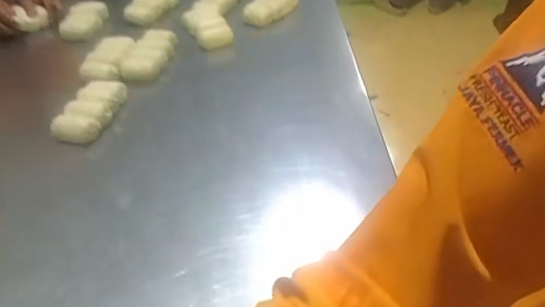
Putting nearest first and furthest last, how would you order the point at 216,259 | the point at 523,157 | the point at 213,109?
the point at 523,157 < the point at 216,259 < the point at 213,109

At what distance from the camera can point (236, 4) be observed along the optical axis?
1242 millimetres

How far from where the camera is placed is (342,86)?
1457 mm

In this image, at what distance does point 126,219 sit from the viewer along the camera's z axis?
66.1cm

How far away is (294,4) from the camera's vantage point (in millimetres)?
1191

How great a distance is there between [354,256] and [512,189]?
89 millimetres

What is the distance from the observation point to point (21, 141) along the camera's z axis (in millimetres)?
906

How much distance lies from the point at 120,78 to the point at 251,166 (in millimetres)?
389

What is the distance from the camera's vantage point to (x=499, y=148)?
0.751ft

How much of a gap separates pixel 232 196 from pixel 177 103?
0.24 metres

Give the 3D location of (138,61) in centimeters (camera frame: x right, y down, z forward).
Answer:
(-27.6, -18.9, 94.9)

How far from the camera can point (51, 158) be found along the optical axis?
78.2 cm

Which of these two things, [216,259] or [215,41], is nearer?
[216,259]

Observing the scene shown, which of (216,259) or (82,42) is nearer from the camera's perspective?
(216,259)

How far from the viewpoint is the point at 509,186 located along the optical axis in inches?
8.90

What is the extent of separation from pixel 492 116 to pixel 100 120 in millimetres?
730

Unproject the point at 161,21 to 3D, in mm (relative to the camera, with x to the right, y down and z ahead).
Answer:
(-312, -371, 1298)

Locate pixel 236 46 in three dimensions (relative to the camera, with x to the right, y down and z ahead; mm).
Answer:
(-89, -261, 1124)

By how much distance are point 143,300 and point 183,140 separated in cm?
29.2

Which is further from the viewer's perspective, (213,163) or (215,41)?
(215,41)

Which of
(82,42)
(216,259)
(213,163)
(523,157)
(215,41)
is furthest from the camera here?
(82,42)

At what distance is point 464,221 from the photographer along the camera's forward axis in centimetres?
23.6

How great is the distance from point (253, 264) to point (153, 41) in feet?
2.02
